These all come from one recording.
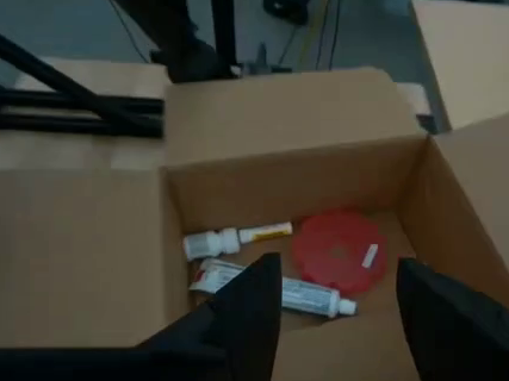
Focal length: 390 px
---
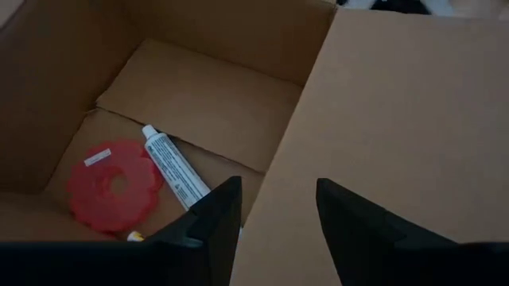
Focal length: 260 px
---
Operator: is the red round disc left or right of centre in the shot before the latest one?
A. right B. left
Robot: A. right
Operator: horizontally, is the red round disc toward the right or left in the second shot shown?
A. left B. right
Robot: A. left
